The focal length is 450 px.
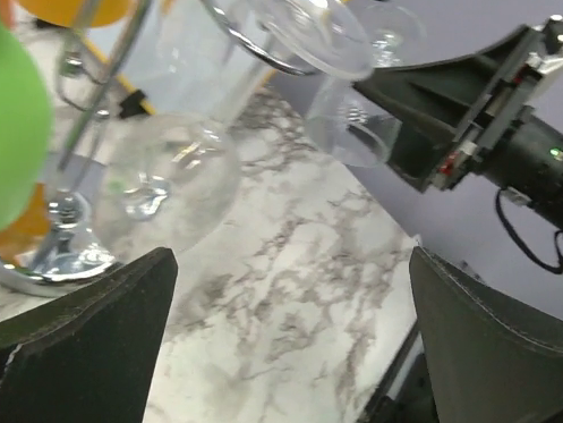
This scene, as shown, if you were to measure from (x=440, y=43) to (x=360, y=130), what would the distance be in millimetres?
350

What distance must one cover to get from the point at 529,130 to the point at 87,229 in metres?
0.381

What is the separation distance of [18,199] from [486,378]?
21.5 centimetres

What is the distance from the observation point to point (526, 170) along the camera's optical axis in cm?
29.3

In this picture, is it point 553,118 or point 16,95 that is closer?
point 16,95

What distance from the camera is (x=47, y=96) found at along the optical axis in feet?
0.655

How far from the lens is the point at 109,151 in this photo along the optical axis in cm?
50.6

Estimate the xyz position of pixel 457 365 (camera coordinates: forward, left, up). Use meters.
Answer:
(0.102, -0.041, -0.036)

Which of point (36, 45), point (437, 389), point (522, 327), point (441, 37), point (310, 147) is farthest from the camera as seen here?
point (310, 147)

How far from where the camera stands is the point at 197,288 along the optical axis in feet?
1.537

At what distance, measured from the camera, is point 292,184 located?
24.49 inches

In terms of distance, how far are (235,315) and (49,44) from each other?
389 millimetres

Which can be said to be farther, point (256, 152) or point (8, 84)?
point (256, 152)

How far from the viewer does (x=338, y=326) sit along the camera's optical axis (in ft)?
1.741

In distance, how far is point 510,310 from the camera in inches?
3.50

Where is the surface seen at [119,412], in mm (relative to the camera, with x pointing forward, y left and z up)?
(109, 39, -48)

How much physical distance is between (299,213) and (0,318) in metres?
0.346

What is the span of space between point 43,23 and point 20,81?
17.82 inches

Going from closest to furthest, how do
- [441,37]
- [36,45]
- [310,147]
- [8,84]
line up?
[8,84] → [36,45] → [441,37] → [310,147]

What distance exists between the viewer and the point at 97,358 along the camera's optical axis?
0.322 ft

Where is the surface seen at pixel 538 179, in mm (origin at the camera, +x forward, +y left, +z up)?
(291, -177, 22)

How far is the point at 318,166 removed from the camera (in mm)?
671

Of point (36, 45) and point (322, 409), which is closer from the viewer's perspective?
point (322, 409)
